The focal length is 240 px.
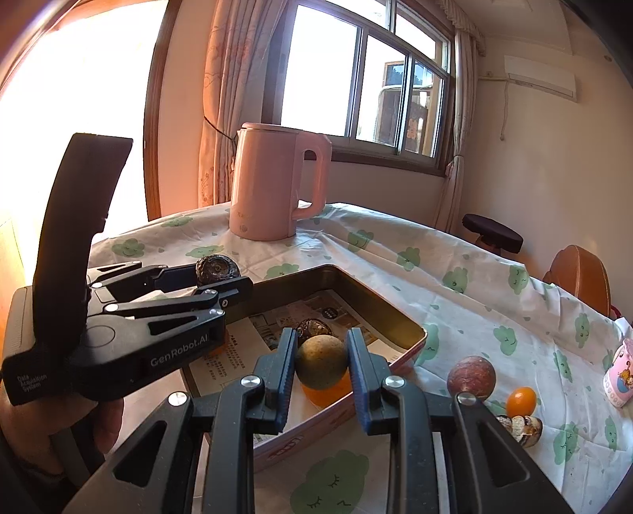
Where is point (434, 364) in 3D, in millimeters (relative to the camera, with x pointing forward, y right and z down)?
(222, 121, 97)

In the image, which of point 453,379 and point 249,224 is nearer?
point 453,379

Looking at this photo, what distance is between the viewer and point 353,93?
119.3 cm

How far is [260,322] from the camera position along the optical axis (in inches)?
10.02

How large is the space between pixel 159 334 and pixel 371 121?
1.76 m

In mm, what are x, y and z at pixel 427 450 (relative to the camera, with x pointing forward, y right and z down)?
(43, 27, 44)

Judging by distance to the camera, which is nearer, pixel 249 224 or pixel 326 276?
pixel 326 276

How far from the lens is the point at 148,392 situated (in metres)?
0.15

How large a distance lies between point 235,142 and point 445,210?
194.9cm

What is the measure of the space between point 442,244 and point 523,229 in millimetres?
2189

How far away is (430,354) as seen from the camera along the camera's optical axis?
23.4 centimetres

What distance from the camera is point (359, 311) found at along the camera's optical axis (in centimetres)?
27.7

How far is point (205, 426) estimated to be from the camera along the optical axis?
6.1 centimetres

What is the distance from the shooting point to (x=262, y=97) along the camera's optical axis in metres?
0.90

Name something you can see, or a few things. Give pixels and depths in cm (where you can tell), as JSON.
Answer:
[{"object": "round yellow-brown fruit", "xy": [321, 362], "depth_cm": 10.4}, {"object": "small orange fruit", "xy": [522, 401]}, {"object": "reddish-brown fruit", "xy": [470, 374], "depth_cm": 16.8}]

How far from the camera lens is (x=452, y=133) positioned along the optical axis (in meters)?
1.74

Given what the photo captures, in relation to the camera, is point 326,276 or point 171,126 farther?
point 171,126

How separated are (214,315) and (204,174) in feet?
3.21
